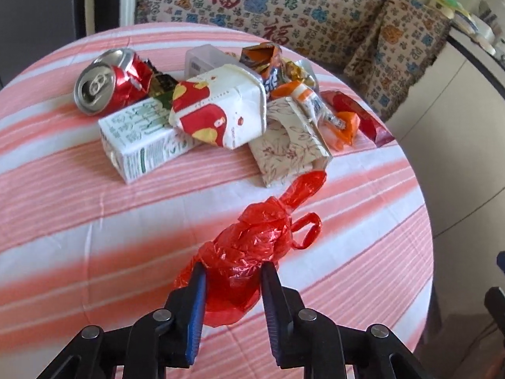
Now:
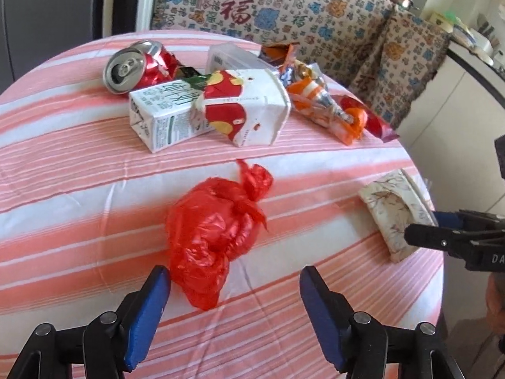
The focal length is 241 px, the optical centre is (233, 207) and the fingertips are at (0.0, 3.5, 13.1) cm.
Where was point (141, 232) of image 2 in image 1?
[122, 274]
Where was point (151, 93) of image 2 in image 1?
[120, 120]
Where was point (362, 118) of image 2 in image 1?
[355, 123]
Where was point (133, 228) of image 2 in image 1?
[114, 269]
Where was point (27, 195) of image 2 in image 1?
[13, 237]
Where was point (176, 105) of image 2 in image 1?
[145, 136]
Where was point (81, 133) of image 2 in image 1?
[57, 163]
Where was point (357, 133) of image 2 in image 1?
[348, 139]
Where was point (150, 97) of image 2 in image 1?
[118, 126]
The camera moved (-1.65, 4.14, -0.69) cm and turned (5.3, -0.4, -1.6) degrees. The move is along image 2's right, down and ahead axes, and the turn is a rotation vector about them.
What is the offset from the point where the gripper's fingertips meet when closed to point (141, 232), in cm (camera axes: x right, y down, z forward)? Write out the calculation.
In image 1: (122, 274)
Lens distortion: too large to triangulate
Depth by eye: about 15.2 cm
Right of the camera: about -6.1 cm
Down from the camera: about 1.7 cm
From the fingertips = (right, down, depth) - fingertips = (-6.1, 1.7, 15.2) - (0.0, 3.5, 13.1) = (-6.1, -1.8, 2.1) cm
Between the fingers? no
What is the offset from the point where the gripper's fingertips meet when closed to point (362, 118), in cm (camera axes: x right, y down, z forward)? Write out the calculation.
In image 1: (355, 123)
Lens distortion: too large to triangulate
Depth by eye: about 25.3 cm
Right of the camera: about 16.1 cm
Down from the camera: about -11.1 cm
From the fingertips = (right, down, depth) - fingertips = (16.1, -11.1, 25.3) - (0.0, 3.5, 13.1) = (16.1, -14.6, 12.2) cm
Between the fingers? no
